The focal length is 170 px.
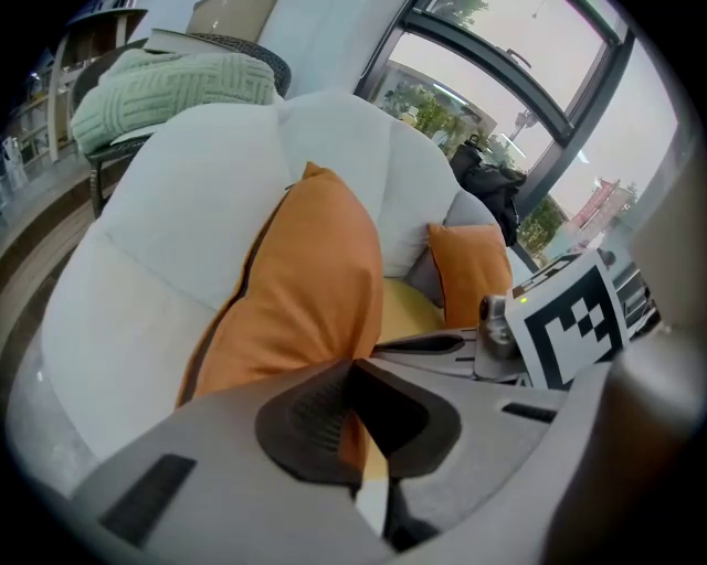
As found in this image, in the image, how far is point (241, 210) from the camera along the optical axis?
16.6cm

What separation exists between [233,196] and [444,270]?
0.37 meters

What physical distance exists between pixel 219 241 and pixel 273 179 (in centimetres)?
11.0

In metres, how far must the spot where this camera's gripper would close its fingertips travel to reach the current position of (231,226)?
0.19

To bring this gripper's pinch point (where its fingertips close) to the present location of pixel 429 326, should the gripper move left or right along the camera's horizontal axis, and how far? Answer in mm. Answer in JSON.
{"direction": "right", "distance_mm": 171}

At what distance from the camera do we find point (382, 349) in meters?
0.15

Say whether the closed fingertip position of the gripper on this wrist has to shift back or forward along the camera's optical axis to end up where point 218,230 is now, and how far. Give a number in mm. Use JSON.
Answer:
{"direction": "forward", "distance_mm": 38}

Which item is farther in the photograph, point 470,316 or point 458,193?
point 458,193

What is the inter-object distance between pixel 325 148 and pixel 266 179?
115 mm

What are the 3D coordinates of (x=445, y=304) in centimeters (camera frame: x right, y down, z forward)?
(18.8, 4.8, 30.4)

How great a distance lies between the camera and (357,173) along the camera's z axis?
273mm

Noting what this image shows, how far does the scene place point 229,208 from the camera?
0.504 ft

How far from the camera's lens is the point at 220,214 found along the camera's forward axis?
14.7 centimetres

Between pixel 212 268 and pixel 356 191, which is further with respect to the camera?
pixel 356 191

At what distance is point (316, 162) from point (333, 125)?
0.254 ft

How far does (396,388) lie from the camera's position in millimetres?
69

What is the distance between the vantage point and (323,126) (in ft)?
0.70

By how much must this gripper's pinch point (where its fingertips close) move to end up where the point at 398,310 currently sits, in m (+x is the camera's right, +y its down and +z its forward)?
(0.093, 0.013, 0.239)

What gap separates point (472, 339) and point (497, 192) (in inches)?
21.77

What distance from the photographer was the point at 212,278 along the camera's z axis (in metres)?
0.15

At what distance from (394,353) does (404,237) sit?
0.31 metres

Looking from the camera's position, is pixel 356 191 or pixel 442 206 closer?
pixel 356 191

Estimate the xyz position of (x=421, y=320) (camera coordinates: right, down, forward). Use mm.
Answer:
(160, 93, 359)

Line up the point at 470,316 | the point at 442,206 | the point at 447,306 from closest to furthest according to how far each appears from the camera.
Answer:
1. the point at 470,316
2. the point at 447,306
3. the point at 442,206

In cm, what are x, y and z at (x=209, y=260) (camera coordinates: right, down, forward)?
(-15.0, -2.0, 14.5)

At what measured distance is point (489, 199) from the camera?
39.5 cm

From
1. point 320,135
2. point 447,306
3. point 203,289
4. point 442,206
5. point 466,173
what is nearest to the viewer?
point 203,289
